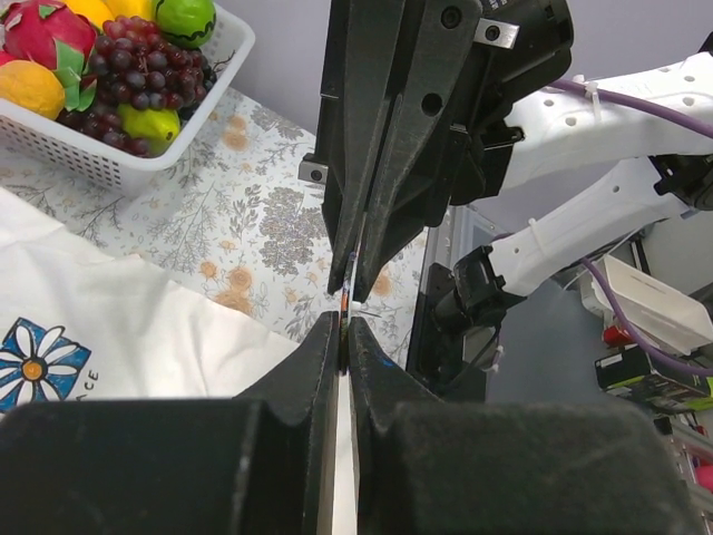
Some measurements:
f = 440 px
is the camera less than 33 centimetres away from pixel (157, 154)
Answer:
no
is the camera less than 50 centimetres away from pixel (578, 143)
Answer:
yes
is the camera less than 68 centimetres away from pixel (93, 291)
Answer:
yes
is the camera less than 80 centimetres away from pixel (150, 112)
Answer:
yes
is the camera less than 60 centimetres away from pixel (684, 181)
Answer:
yes
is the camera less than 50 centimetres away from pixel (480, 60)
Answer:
yes
